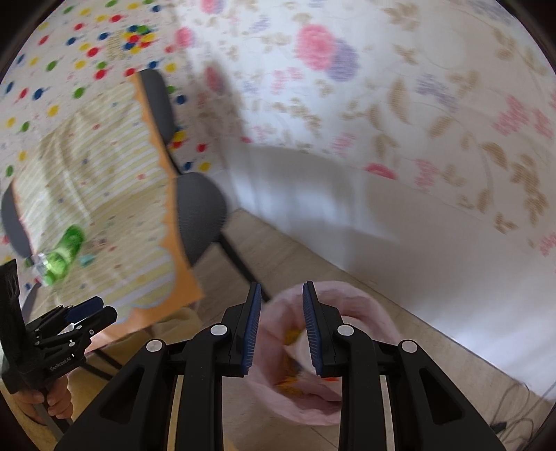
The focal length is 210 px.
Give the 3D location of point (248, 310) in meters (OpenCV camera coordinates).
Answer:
(-0.014, 0.034, 0.093)

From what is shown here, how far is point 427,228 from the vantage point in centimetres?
37.5

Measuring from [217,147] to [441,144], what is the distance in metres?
0.898

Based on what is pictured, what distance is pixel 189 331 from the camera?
0.492 metres

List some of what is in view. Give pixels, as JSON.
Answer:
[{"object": "green bottle", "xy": [64, 253]}]

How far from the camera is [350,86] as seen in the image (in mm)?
316

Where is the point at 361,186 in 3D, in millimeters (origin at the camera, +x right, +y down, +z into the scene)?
(188, -116, 459)

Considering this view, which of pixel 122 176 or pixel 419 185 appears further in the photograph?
pixel 122 176

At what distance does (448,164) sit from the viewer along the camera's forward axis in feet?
0.868

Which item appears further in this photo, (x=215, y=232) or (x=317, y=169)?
(x=317, y=169)

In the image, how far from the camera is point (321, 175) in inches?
21.38

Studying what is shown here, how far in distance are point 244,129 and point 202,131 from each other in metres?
0.281

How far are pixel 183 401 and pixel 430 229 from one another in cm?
47.6

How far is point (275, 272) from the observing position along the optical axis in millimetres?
808

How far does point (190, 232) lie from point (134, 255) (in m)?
0.111

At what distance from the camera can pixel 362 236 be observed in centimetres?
56.2

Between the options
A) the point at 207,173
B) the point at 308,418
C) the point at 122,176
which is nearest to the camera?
the point at 308,418

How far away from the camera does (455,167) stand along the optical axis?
0.257 m
